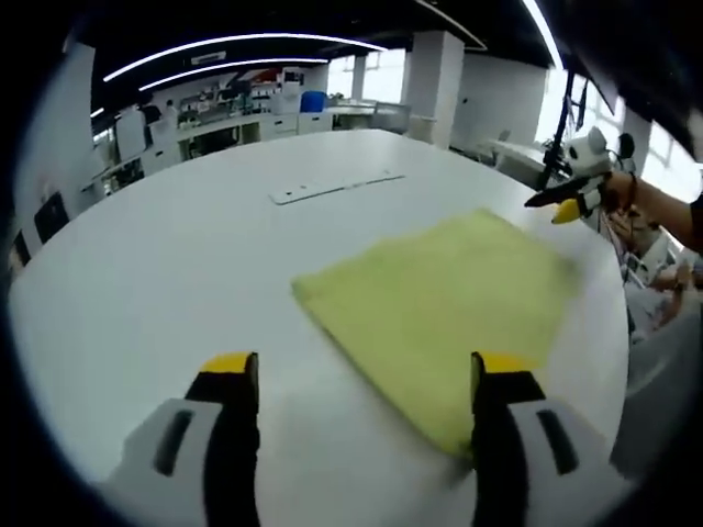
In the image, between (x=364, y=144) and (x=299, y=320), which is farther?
(x=364, y=144)

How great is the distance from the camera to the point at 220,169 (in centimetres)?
51.4

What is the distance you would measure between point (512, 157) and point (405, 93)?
3.55 m

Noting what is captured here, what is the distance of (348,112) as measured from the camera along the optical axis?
2.27 metres

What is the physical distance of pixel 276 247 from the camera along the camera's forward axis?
0.878 ft

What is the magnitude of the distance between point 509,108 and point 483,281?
15.809 feet

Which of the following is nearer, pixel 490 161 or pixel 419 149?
pixel 419 149

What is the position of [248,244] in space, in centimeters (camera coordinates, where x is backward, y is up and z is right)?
(-26.9, 1.9, -14.3)

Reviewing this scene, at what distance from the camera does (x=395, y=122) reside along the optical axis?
2.30 meters

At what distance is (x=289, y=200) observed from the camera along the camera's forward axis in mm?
363

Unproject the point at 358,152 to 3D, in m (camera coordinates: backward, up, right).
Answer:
(-0.644, 0.322, -0.011)

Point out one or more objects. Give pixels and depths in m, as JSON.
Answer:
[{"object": "yellow garment", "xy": [439, 313], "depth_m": 0.202}]

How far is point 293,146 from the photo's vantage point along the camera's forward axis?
2.239 ft

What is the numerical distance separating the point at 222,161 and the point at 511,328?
783mm

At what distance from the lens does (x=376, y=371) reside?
0.16 m

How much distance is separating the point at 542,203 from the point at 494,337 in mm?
293

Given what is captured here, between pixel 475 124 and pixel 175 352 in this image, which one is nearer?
pixel 175 352

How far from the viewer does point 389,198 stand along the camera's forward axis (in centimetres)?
39.6
